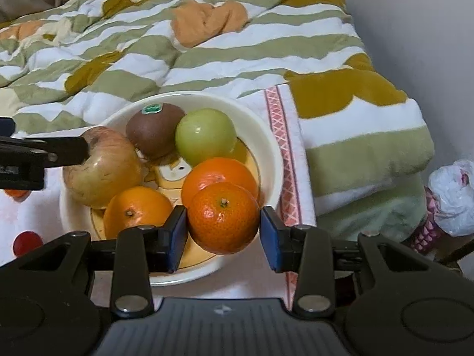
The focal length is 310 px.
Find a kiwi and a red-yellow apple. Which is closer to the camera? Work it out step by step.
Kiwi: at (154, 131), depth ≈ 28.4 cm
Red-yellow apple: at (102, 168), depth ≈ 23.4 cm
Depths: 23.4 < 28.4
Closer to the camera: red-yellow apple
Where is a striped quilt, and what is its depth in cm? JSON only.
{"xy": [175, 49], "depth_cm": 77.1}
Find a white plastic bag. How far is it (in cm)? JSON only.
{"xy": [457, 195], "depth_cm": 49.0}
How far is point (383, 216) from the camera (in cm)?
48.8
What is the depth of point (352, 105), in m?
0.438
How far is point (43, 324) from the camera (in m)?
0.045
